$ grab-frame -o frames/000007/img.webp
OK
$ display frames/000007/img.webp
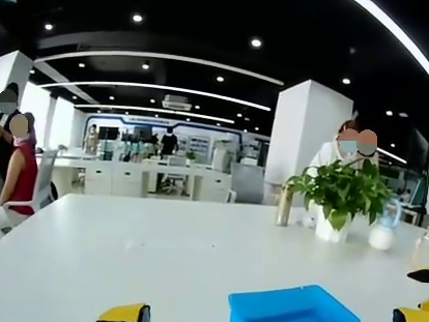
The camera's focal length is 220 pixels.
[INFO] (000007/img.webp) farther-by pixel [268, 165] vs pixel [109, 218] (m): 3.0
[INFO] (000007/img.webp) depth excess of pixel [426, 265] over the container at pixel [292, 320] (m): 0.1
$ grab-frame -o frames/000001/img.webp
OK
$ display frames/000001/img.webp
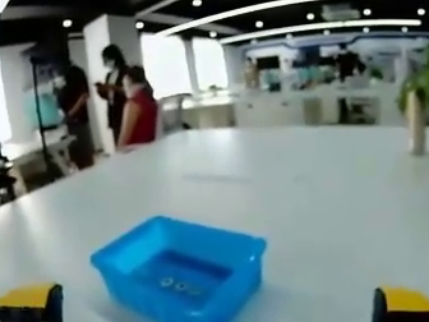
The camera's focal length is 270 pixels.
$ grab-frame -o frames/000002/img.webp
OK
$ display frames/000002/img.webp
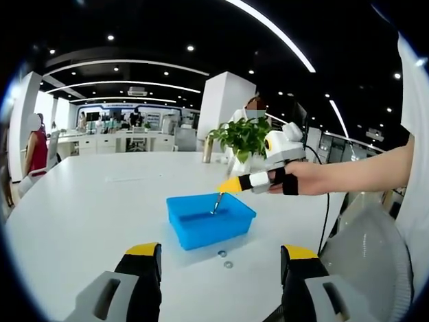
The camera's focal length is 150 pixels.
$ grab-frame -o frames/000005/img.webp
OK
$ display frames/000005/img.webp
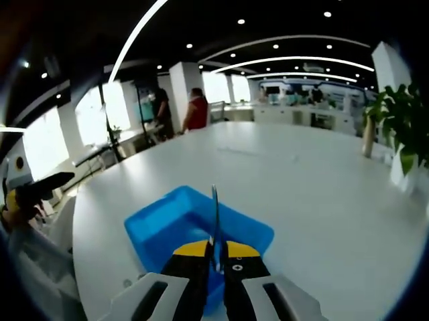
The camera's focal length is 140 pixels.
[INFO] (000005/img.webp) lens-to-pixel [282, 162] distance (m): 0.4
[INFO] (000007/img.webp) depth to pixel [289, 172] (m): 3.0
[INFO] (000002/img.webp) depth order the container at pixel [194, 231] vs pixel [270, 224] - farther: pixel [270, 224]
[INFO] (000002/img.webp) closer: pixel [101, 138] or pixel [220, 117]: pixel [101, 138]
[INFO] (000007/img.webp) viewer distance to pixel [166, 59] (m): 3.6
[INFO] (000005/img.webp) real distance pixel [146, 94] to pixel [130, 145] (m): 1.3
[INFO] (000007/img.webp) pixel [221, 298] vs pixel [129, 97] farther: pixel [129, 97]
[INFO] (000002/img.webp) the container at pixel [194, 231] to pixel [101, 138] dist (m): 2.6
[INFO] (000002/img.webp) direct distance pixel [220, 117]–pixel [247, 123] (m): 2.4
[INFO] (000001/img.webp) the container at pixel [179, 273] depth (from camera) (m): 0.3
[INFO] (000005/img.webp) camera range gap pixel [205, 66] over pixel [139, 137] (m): 2.2
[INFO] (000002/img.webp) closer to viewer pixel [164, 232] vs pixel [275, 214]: pixel [164, 232]
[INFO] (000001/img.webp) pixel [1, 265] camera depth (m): 0.3
